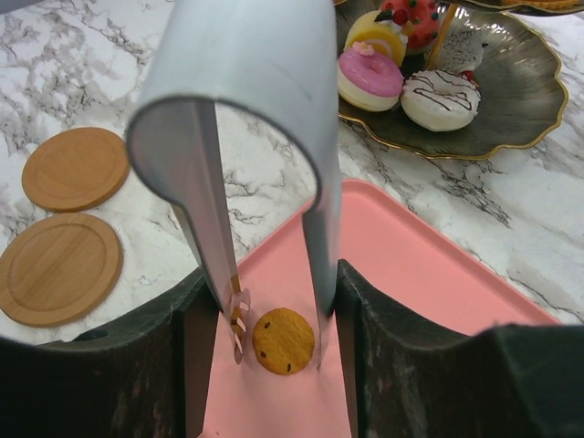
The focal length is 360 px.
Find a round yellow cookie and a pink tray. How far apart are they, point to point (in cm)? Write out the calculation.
Round yellow cookie: at (283, 337), depth: about 23.1 cm
Pink tray: at (406, 259), depth: about 27.8 cm
Gap in the image plane: about 10.5 cm
Depth gap = 27.8 - 23.1 = 4.7 cm
Total distance = sqrt(gap in the image plane^2 + depth gap^2) = sqrt(10.5^2 + 4.7^2) = 11.5 cm
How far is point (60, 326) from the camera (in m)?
0.250
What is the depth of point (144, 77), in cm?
37.5
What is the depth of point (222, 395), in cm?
23.0
